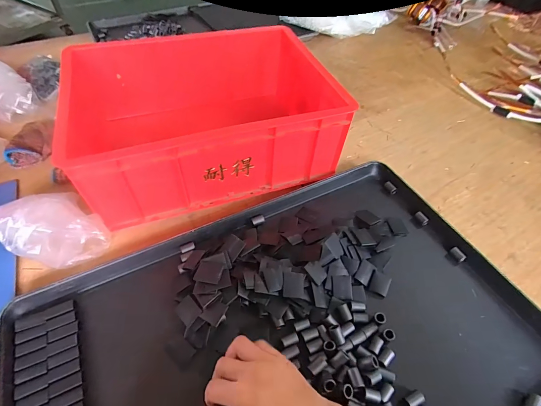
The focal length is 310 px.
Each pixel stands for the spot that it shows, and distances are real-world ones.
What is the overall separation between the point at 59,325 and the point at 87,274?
66mm

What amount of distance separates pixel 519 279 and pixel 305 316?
13.04 inches

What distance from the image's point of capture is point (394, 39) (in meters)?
0.972

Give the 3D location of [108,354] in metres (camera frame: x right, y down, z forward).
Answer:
(-0.195, 0.182, 0.373)

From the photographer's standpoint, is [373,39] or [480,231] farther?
[373,39]

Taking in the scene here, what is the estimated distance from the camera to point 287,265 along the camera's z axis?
41.4 centimetres

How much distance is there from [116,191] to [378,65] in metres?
0.749

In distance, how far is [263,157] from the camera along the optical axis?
0.473 metres

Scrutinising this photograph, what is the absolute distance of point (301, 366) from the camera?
1.148 ft

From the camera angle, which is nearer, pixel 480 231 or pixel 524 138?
pixel 480 231

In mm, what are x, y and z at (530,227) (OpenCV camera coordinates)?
(420, 40, 496)

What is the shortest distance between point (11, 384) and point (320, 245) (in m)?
0.386

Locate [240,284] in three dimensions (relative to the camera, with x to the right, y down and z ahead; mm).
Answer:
(-38, 102, 386)

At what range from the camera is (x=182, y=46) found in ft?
1.993

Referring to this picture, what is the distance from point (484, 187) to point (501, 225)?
0.092 meters

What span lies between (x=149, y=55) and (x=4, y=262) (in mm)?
424

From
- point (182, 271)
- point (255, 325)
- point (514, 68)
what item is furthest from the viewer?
point (514, 68)

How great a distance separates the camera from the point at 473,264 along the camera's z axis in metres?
0.438

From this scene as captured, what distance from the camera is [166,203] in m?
0.472

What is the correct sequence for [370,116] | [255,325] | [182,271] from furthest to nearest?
1. [370,116]
2. [182,271]
3. [255,325]

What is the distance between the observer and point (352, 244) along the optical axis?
44.1 centimetres

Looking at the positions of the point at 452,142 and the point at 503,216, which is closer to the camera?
the point at 503,216

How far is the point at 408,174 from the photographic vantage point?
57.0cm
